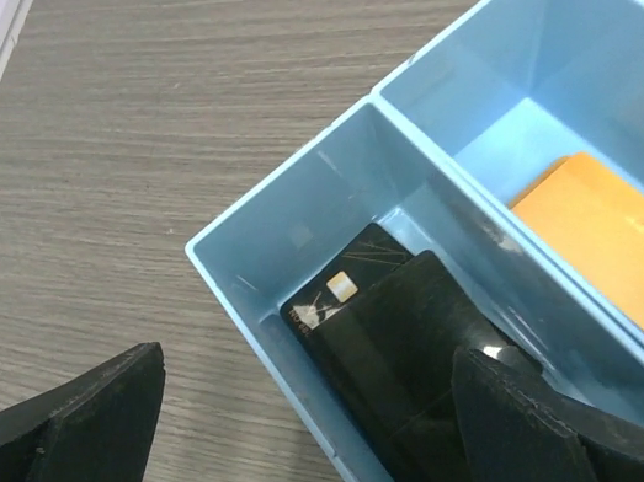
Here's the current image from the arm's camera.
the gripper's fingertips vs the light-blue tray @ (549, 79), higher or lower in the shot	lower
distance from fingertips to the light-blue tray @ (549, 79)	15.0 cm
